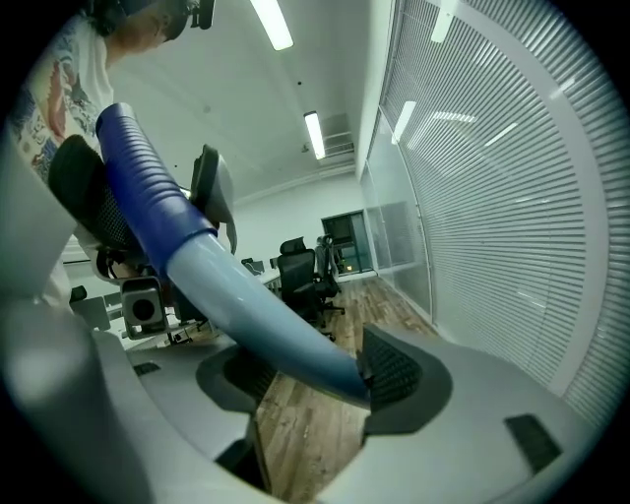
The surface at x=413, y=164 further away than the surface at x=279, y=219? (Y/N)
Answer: N.
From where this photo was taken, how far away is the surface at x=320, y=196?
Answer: Roughly 3.94 m.
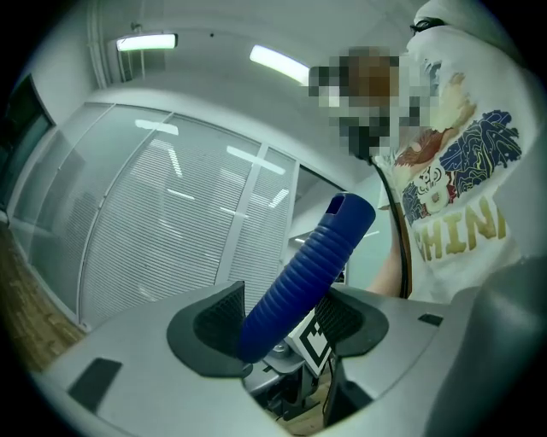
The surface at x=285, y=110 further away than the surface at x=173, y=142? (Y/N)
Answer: Y.
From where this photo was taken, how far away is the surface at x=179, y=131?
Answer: Roughly 1.05 m.
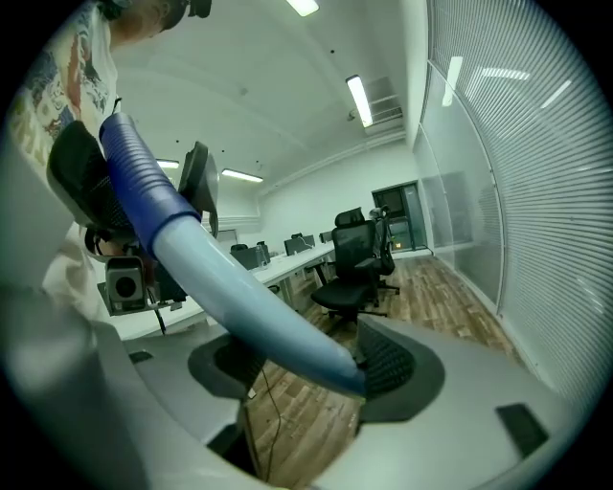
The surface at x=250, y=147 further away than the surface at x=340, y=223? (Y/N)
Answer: Y.
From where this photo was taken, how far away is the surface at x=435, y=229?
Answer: Roughly 2.43 m.
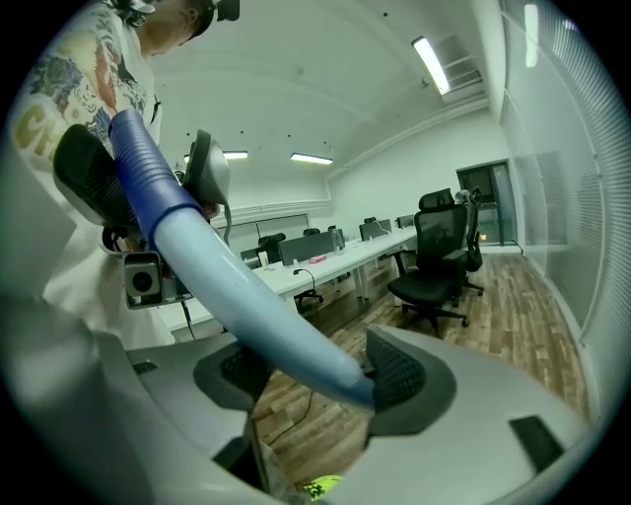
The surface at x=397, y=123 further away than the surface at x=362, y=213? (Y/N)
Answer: N.
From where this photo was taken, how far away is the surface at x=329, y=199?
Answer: Roughly 5.12 m.
